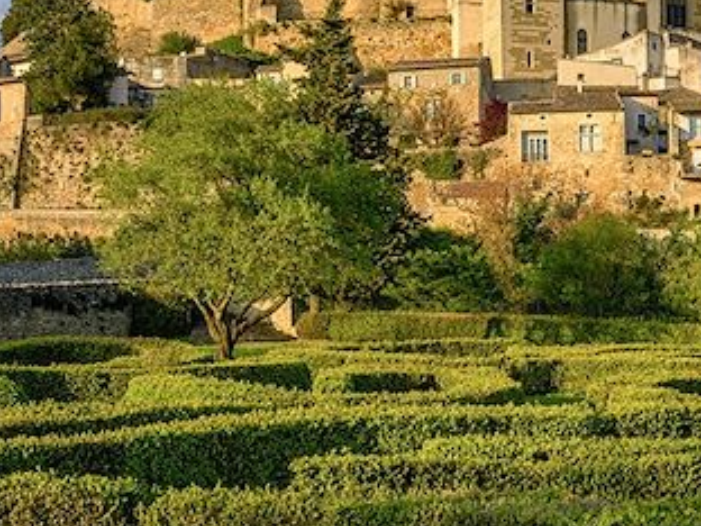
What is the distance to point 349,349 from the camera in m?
27.5

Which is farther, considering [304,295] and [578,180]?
[578,180]

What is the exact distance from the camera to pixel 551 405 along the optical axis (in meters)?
17.2

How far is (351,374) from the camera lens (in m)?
21.8

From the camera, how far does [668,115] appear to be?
2600 inches

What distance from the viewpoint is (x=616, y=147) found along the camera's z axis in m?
64.4

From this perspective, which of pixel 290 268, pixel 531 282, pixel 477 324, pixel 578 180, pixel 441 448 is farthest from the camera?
pixel 578 180

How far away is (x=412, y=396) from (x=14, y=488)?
7.75 metres

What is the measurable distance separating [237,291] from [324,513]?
72.0 feet

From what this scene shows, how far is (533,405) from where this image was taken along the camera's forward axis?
1693 centimetres

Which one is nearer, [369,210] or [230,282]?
[230,282]

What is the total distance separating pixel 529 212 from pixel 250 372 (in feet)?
99.0

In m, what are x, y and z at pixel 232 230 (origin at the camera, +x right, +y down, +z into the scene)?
(-2.86, -0.81, 31.53)

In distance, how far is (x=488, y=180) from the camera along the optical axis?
218 ft

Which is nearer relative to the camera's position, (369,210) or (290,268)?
(290,268)

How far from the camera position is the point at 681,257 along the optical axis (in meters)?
43.5

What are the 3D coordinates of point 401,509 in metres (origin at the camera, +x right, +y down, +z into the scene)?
(0.43, 2.03, 10.41)

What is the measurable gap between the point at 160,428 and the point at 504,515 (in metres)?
5.67

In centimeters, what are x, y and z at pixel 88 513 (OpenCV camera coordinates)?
(-217, 210, 1085)

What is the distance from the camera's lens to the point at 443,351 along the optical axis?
29.9 metres

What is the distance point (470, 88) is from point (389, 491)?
214 ft

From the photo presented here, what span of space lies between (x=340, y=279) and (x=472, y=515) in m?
26.5

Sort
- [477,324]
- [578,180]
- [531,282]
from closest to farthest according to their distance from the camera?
1. [477,324]
2. [531,282]
3. [578,180]
